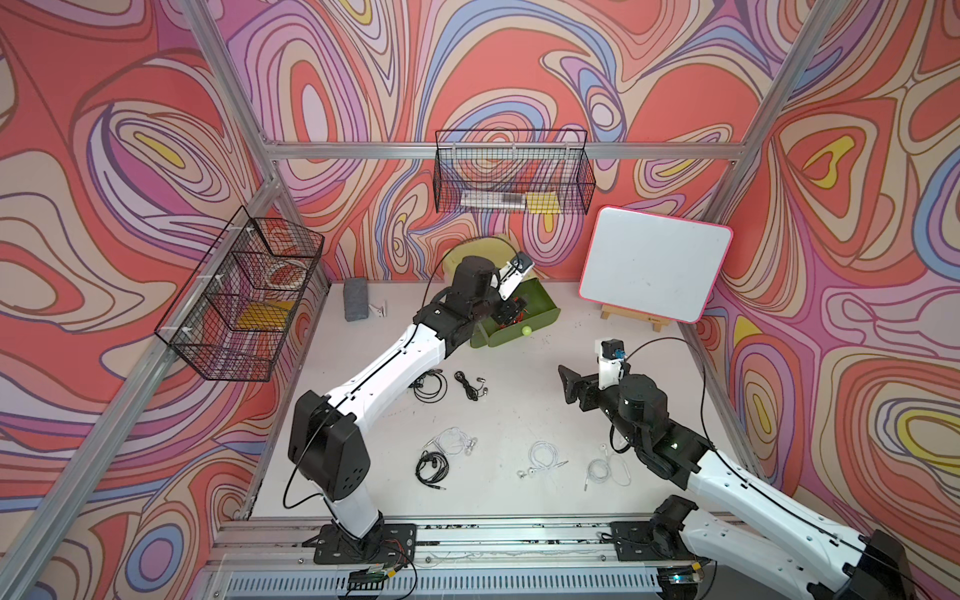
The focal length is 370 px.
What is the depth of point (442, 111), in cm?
86.2
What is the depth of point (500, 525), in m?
0.787
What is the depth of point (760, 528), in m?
0.485
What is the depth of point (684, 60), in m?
0.782
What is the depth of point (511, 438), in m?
0.895
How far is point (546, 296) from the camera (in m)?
0.934
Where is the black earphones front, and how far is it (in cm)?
(432, 467), 84.4 cm
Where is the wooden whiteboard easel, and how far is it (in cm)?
(657, 322), 106.8 cm
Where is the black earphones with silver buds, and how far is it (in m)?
(473, 394), 0.953 m
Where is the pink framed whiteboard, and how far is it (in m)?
(660, 269), 1.010 m
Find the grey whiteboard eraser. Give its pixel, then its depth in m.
(355, 290), 1.166 m
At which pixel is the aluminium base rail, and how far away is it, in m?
(456, 557), 0.740 m
